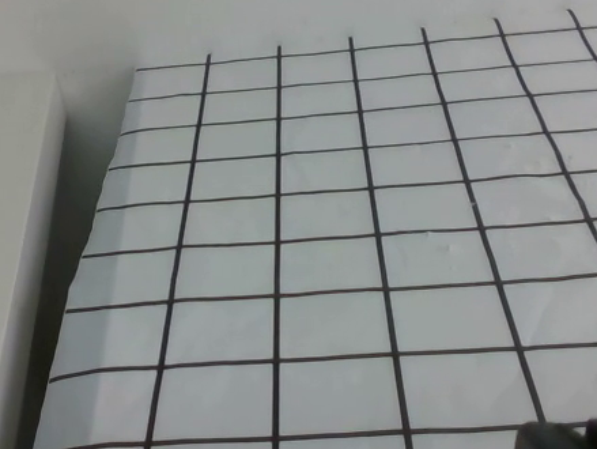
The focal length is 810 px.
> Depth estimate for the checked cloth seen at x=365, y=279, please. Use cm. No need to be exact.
37 cm.
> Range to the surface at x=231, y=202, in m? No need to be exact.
0.43 m.
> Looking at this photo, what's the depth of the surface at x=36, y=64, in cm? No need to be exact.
That's 57 cm.
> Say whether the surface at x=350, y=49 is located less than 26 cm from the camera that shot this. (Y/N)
N
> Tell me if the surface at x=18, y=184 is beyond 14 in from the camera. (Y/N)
Y
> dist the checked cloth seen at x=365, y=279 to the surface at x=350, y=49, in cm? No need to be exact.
They're about 24 cm apart.
